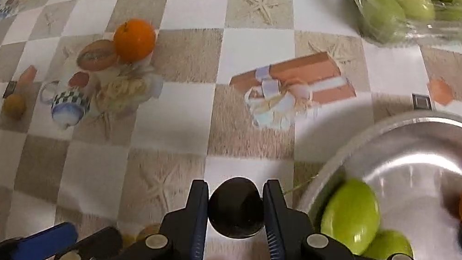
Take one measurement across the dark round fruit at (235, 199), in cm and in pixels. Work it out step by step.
True span ≈ 2.7 cm
Opposite edges: (235, 177), (235, 238)
Apparent span = 238 - 177 = 61 px
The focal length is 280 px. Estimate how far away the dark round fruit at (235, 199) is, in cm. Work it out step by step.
Distance from the camera = focal length × true span / apparent span = 280 × 2.7 / 61 = 12.4 cm
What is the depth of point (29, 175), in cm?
22.4
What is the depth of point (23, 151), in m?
0.235
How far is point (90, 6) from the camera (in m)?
0.301
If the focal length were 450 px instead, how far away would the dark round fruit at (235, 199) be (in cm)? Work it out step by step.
Distance from the camera = focal length × true span / apparent span = 450 × 2.7 / 61 = 19.9 cm
